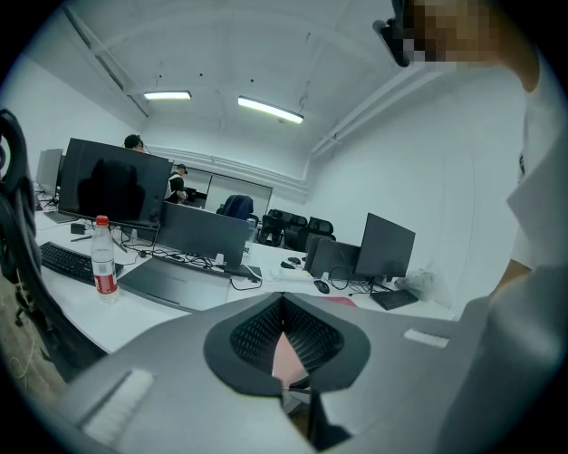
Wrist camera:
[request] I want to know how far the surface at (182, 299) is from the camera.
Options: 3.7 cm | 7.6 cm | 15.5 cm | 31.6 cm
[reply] 31.6 cm
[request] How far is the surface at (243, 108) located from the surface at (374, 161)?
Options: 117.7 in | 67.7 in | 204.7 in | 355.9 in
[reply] 117.7 in
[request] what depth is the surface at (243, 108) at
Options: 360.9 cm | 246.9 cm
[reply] 246.9 cm
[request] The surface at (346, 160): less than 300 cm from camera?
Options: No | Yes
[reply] Yes
